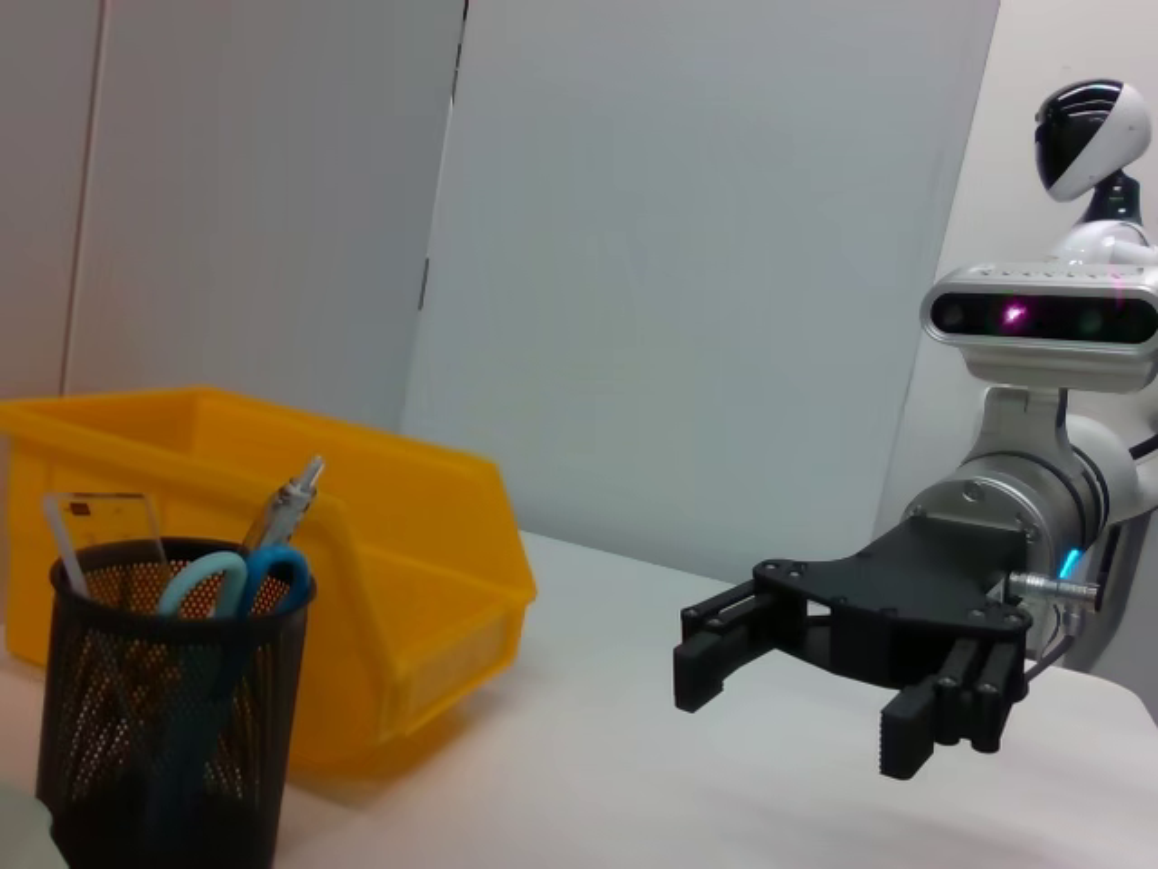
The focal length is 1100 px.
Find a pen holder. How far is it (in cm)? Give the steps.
Pixel: (167, 723)
Endpoints: (46, 700), (291, 717)
Apparent size = sqrt((291 - 46)^2 + (717 - 700)^2) = 246 px
True size ≈ 7.6 cm
Distance from the camera = focal length * true size / apparent size = 1100 * 7.6 / 246 = 34.0 cm
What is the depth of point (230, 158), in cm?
64.5
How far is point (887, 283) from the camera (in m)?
0.835
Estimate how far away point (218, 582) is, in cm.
37.0
